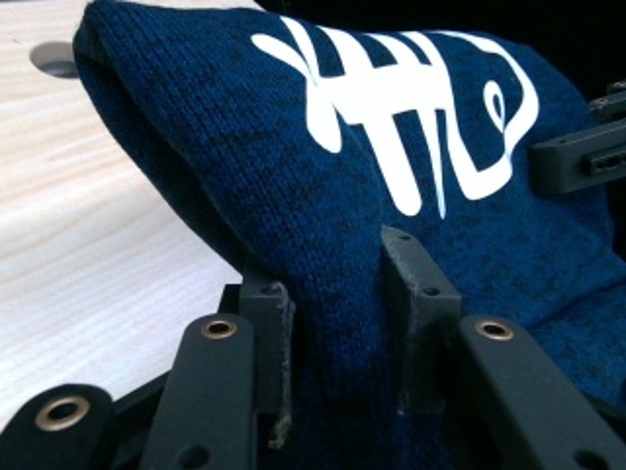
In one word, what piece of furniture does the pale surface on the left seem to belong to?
Table

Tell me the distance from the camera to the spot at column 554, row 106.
~19.4cm.

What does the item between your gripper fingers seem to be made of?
It seems to be made of soft knitted fabric.

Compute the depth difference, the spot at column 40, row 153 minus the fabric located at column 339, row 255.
~18.0cm.

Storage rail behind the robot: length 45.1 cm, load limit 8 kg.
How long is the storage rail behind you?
45.1 cm

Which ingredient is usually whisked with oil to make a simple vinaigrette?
Vinegar

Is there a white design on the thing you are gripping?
Yes, there is.

